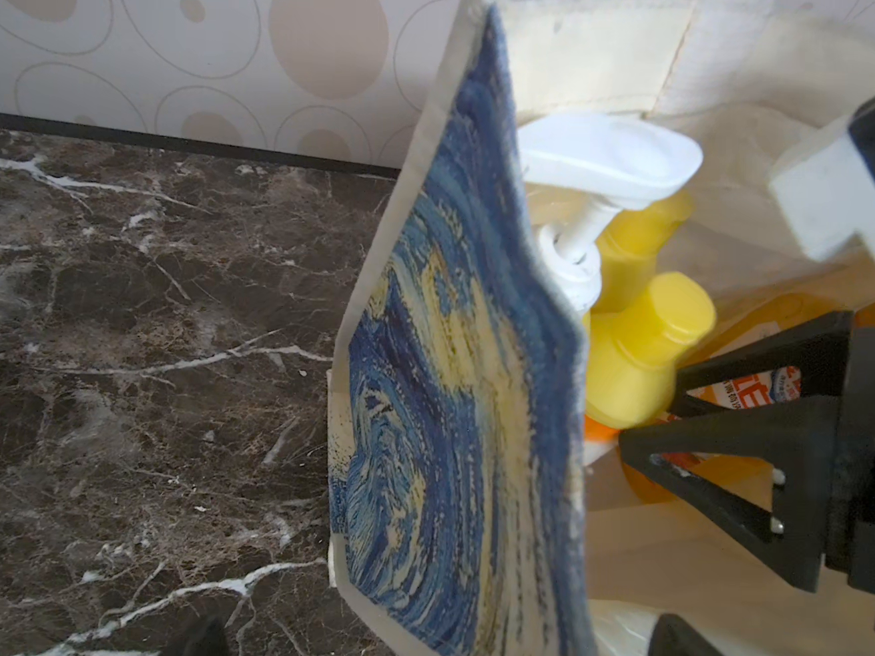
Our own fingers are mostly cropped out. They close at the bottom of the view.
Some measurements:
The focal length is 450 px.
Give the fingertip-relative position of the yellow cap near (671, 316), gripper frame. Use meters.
0.089 to the right; 0.033 up; 0.100 forward
